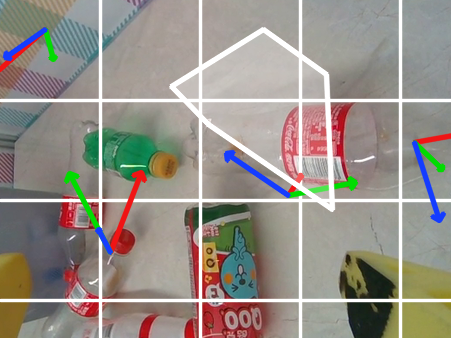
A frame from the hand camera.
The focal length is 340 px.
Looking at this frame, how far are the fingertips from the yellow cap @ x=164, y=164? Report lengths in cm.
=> 29.8cm.
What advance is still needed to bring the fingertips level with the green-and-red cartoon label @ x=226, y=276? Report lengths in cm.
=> 13.6cm.
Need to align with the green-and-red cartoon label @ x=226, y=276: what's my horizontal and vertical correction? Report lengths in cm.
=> 3.8cm to the right; 15.3cm down.
